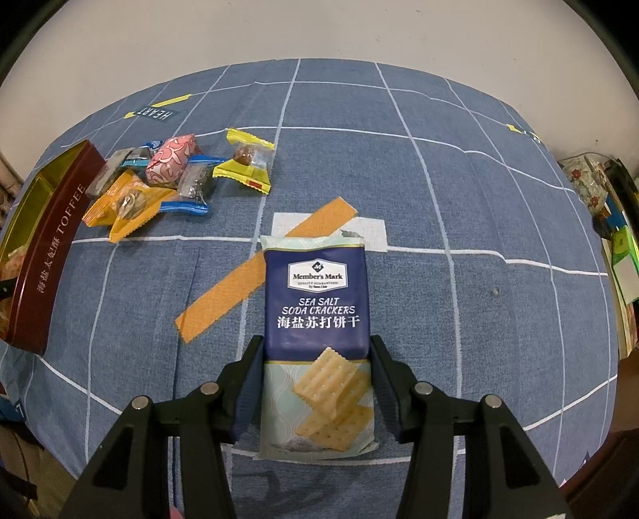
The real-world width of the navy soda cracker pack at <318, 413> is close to 48 millimeters.
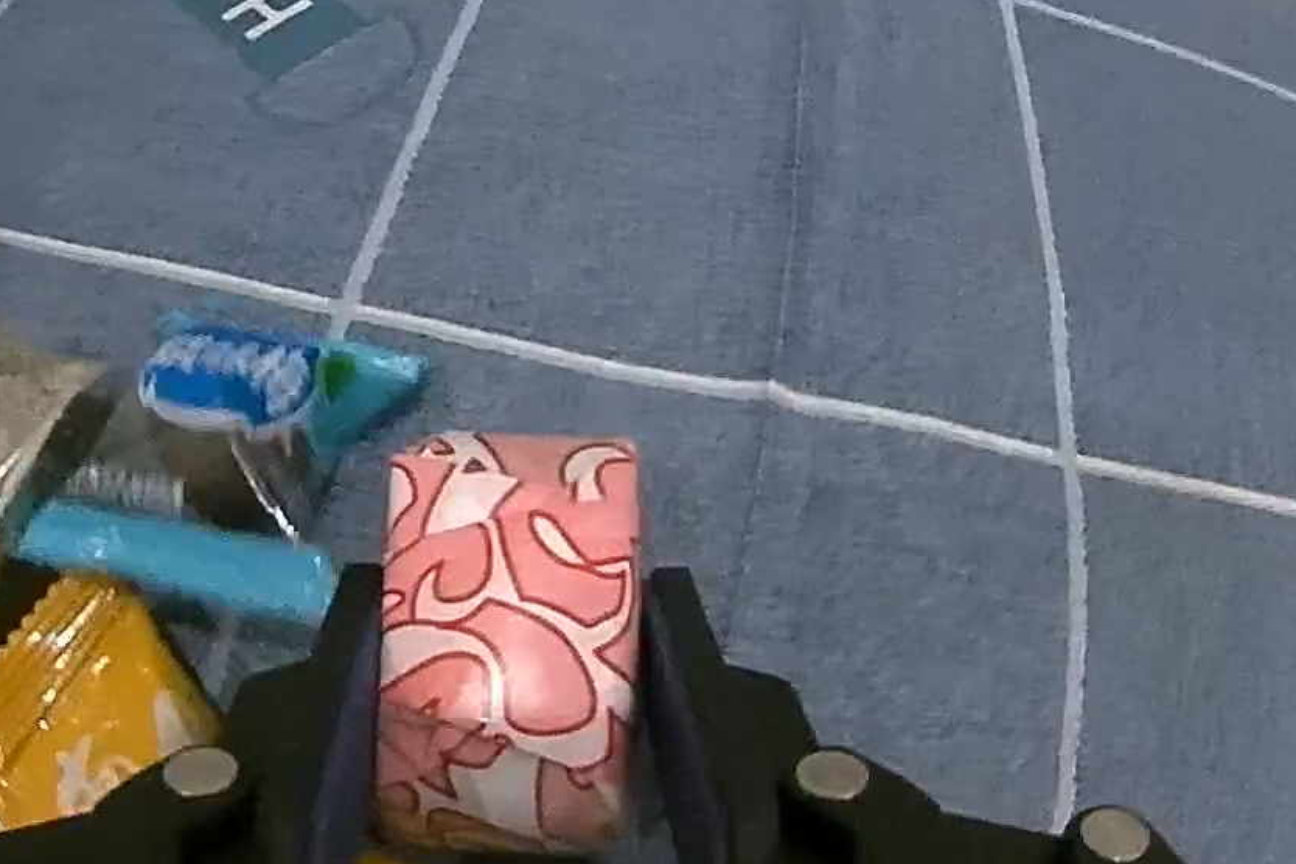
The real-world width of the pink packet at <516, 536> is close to 28 millimeters.
